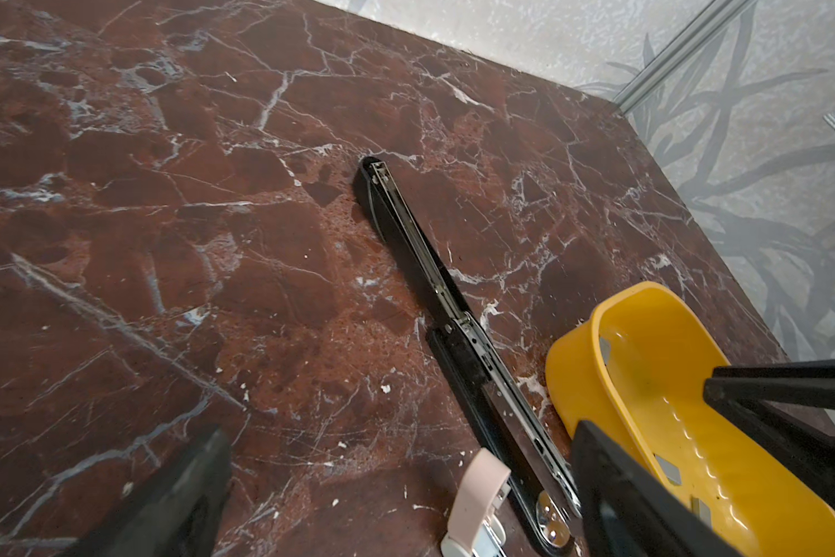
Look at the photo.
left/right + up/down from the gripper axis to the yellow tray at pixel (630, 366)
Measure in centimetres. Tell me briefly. The gripper should go 22.5 cm right and 18.4 cm down.
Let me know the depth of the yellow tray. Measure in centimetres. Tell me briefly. The depth is 36.1 cm.
